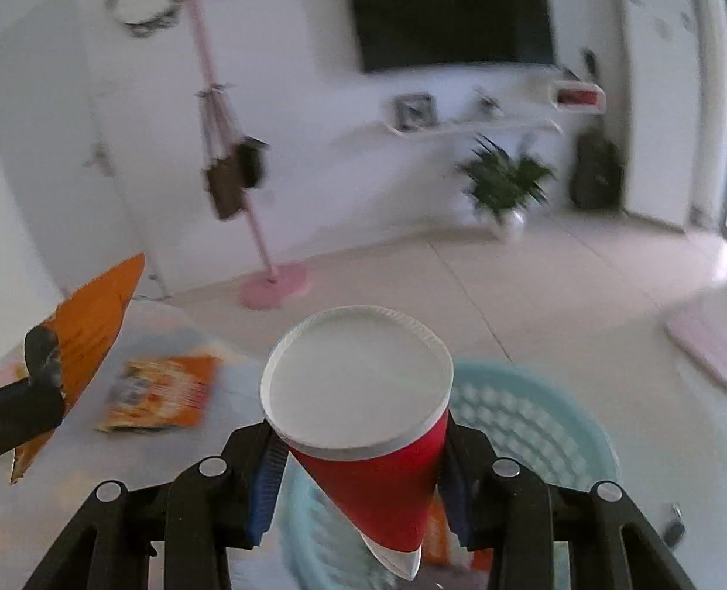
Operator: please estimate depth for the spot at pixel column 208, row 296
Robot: 1.853 metres
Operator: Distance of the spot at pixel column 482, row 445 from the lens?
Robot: 0.089 metres
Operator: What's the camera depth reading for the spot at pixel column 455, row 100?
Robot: 1.597 metres
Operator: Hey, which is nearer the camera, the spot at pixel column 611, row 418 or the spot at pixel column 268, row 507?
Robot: The spot at pixel column 268, row 507
